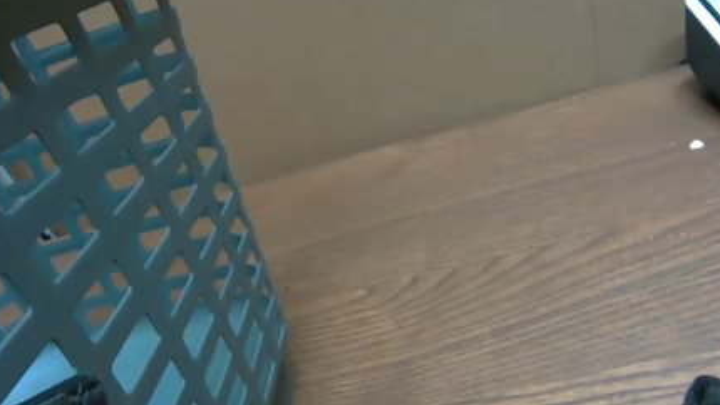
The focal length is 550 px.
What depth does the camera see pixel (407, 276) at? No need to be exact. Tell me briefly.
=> Around 409 mm.
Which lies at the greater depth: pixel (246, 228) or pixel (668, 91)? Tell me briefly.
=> Farther: pixel (668, 91)
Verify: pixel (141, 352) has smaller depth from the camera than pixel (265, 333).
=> yes
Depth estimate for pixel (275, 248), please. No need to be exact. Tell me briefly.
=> Its depth is about 512 mm.
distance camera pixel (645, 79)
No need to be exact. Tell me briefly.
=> 565 mm, roughly.
